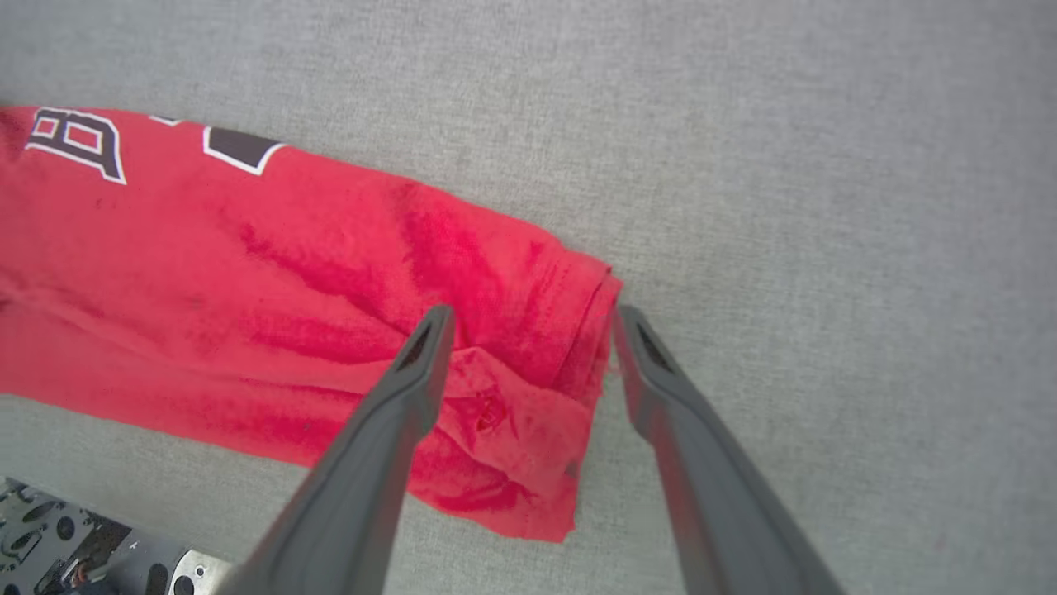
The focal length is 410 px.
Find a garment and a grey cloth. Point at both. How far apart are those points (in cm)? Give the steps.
Garment: at (229, 265), depth ≈ 17.0 cm
Grey cloth: at (783, 151), depth ≈ 16.7 cm
Gap across the image ≈ 23.8 cm
Depth gap = 17.0 − 16.7 = 0.3 cm
Distance = √(gap across the image² + depth gap²) = √(23.8² + 0.3²) = 23.8 cm
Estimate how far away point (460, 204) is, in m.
0.162
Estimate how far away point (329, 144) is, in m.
0.180
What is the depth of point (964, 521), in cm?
15.0
